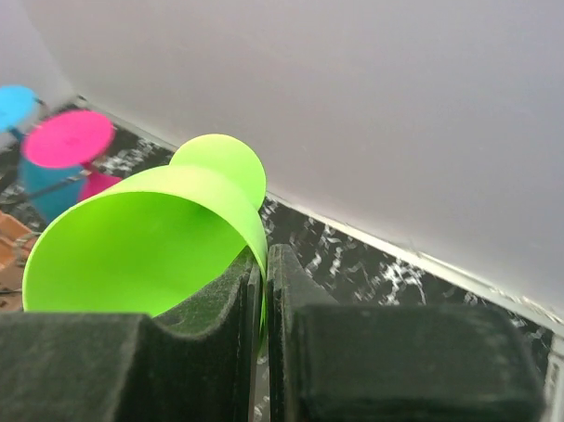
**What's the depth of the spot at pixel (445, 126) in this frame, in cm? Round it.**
About 46 cm from the camera.

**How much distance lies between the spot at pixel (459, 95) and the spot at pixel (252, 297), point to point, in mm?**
It's about 419 mm.

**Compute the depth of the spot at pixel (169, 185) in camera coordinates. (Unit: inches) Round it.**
Roughly 5 in.

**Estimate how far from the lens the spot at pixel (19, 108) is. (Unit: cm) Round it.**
Looks like 35 cm.

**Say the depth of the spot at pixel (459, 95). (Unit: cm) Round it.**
It's about 42 cm away.

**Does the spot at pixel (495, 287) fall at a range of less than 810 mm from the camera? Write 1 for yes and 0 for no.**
1

